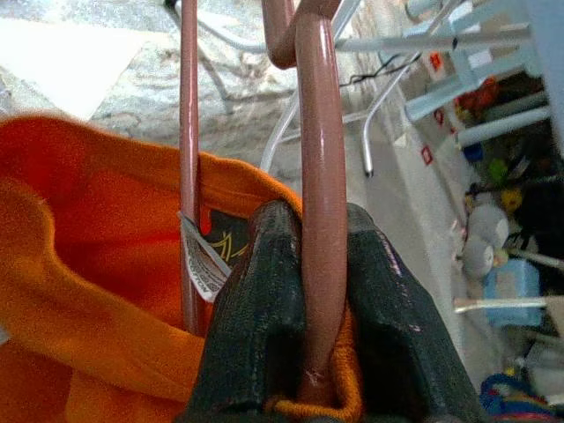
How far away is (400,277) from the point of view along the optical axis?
6.4cm

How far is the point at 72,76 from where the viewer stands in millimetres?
729

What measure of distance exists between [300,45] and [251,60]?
102.8cm

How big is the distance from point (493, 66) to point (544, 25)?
45.51 inches

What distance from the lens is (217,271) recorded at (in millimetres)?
111

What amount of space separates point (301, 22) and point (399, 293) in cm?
5.8

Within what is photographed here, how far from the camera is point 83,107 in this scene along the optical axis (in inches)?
28.86

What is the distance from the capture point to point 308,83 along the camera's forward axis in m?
0.072

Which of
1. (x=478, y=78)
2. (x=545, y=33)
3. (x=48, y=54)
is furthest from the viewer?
(x=478, y=78)

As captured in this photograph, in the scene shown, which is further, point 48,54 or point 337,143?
point 48,54

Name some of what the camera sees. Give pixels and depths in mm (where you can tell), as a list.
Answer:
- white tag (204, 265): 112 mm
- black label (224, 233): 121 mm
- orange garment (98, 274)

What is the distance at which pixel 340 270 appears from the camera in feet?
0.213

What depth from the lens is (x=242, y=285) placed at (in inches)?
2.46

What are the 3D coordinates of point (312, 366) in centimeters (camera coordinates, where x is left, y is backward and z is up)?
(-0.5, -6.2, -2.7)

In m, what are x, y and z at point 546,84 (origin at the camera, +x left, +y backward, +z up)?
(-0.225, -0.303, 0.106)

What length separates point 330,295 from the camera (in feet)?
0.209

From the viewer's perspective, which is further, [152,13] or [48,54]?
[152,13]
